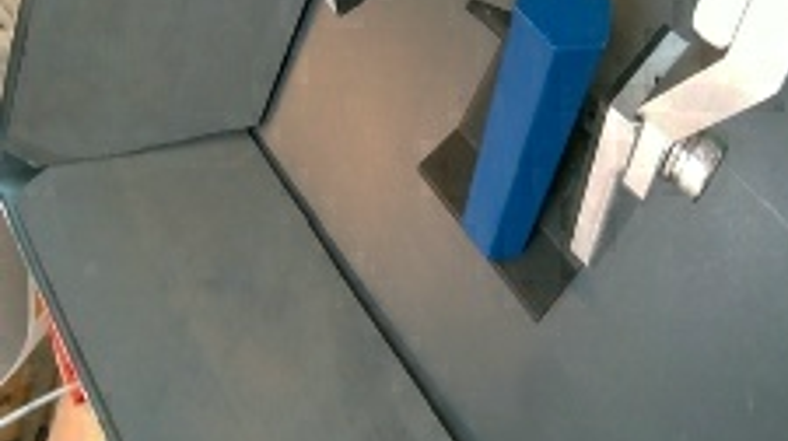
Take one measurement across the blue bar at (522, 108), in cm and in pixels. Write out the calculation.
Real span: about 4.1 cm
Endpoints: (494, 102), (573, 120)
Apparent span = sqrt((573 - 494)^2 + (120 - 102)^2) = 81 px
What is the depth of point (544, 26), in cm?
25.2
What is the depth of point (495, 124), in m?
0.30
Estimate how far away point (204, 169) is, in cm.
52.2
